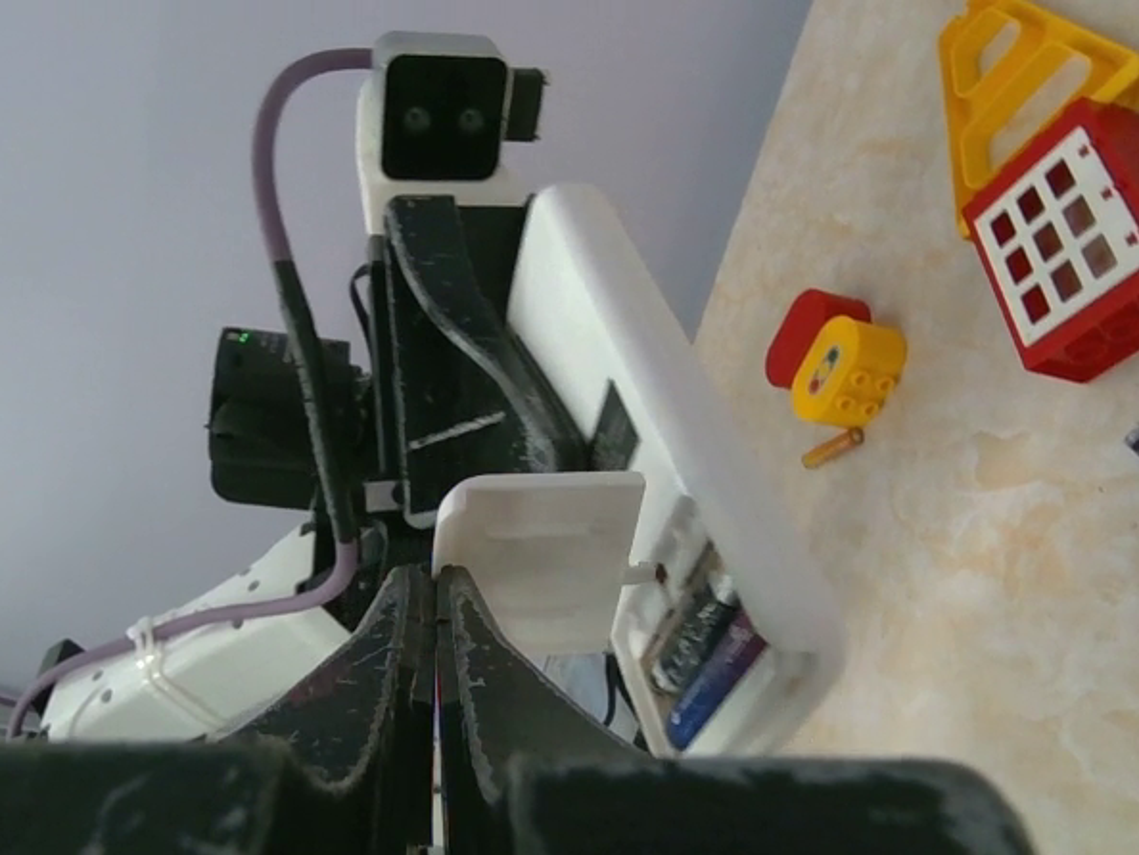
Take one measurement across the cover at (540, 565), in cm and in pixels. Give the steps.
True size: about 3.5 cm
Edges: (434, 565), (627, 565)
Apparent size = 627 - 434 = 193 px
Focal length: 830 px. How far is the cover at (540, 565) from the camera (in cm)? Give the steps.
Distance from the camera = focal length * true size / apparent size = 830 * 3.5 / 193 = 15.1 cm
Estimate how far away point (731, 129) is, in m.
0.679
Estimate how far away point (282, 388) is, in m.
0.332
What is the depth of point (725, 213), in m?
0.707
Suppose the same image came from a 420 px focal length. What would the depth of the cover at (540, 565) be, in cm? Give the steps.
Distance from the camera = focal length * true size / apparent size = 420 * 3.5 / 193 = 7.6 cm
